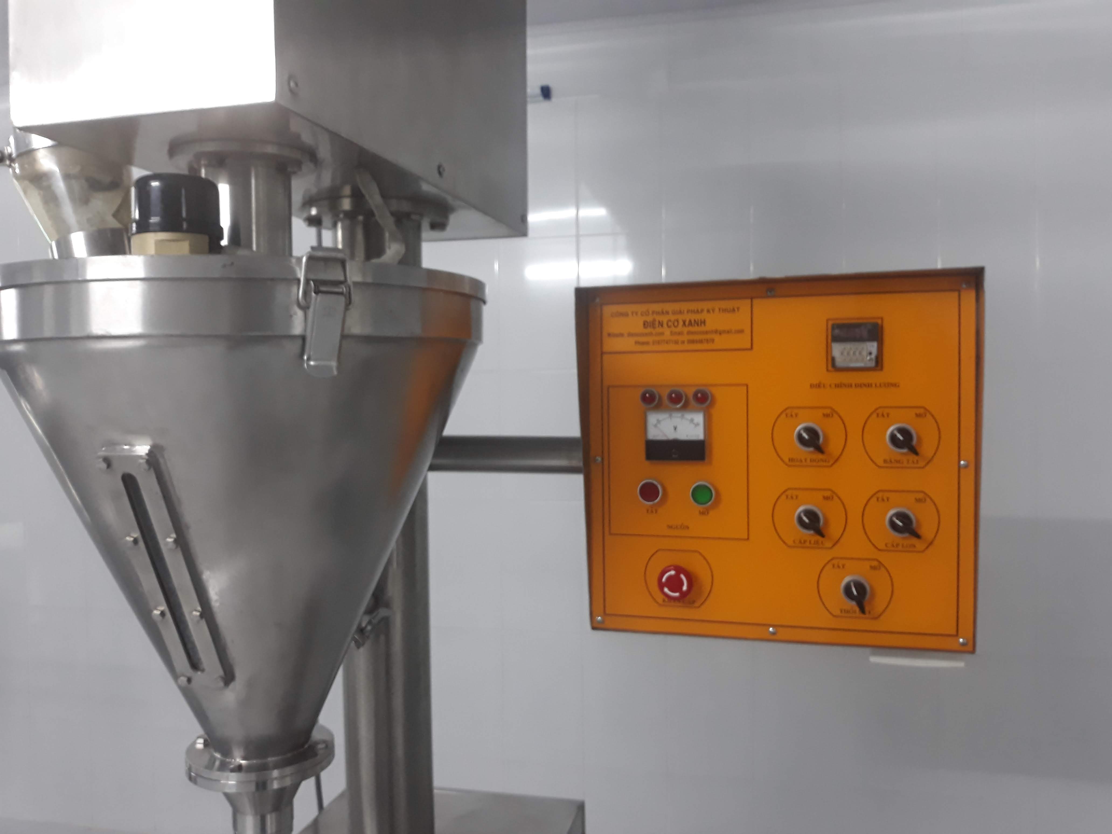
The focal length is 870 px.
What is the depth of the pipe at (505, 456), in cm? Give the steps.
Edge pixels: (433, 454), (582, 455)
Real size ≈ 19.4 cm
Size in pixels = √((582 - 433)² + (455 - 454)²) = 149 px
Distance = focal length · real size / size in pixels = 870 · 19.4 / 149 = 113.3 cm
